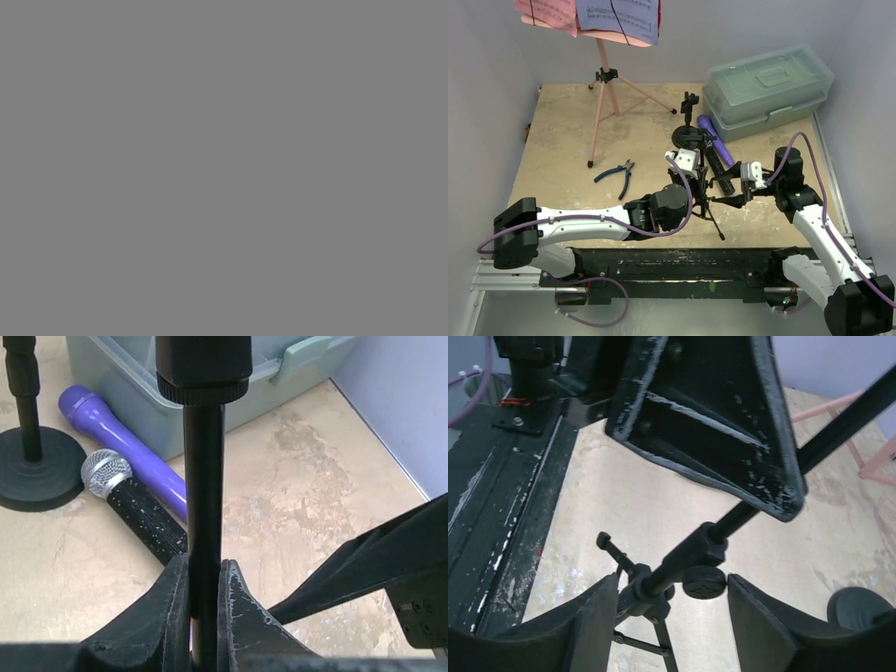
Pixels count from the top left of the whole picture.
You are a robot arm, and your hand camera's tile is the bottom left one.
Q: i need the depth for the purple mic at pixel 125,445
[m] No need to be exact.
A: approximately 0.45m
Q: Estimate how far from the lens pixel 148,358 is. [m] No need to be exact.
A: approximately 0.39m
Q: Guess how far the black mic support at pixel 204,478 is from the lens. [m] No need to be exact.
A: approximately 0.11m
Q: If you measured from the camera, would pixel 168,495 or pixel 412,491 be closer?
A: pixel 168,495
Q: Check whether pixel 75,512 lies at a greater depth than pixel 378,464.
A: no
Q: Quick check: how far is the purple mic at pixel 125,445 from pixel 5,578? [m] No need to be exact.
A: approximately 0.18m
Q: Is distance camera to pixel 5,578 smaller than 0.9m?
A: yes
